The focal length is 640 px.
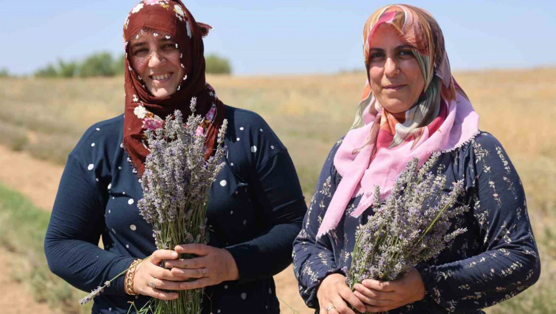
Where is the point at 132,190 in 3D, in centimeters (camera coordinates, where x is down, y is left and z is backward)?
(13, 59, -260)

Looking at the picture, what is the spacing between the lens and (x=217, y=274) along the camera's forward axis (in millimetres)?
2455

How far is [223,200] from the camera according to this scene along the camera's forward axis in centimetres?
258

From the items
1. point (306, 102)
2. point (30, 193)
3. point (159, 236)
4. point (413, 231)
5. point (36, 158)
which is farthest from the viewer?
point (306, 102)

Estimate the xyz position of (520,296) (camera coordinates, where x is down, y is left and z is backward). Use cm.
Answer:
(109, -190, -502)

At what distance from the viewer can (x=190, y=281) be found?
7.95ft

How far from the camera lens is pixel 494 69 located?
56219 millimetres

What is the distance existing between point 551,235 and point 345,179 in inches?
208

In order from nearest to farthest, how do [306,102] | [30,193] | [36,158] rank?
[30,193] < [36,158] < [306,102]

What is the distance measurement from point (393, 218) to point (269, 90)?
36.0 meters

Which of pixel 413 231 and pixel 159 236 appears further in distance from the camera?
pixel 159 236

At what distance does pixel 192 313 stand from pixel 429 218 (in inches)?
40.7

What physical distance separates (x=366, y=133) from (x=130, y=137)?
0.96 metres

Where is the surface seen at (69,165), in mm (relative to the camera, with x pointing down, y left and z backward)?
(35, 866, -2668)

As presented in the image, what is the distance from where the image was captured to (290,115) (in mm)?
23266

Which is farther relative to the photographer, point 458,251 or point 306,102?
point 306,102

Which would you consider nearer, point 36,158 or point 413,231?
point 413,231

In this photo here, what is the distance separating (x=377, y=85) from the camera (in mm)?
2355

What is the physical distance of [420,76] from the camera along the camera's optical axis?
2281 mm

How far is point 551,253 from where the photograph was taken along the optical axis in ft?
22.1

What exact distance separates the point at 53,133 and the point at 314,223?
634 inches

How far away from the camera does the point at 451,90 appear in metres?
2.33

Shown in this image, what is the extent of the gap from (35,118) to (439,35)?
18.9 metres
